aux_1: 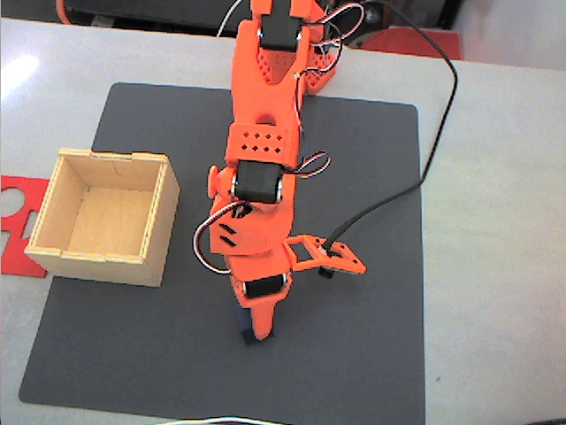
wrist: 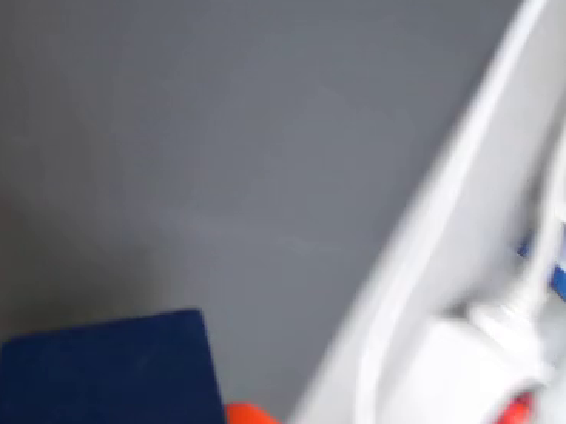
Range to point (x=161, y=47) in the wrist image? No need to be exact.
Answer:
5 inches
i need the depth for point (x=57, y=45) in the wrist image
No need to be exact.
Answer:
5 inches
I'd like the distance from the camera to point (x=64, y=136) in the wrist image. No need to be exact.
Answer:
5 inches
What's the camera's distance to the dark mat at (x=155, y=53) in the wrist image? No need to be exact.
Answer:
5 inches
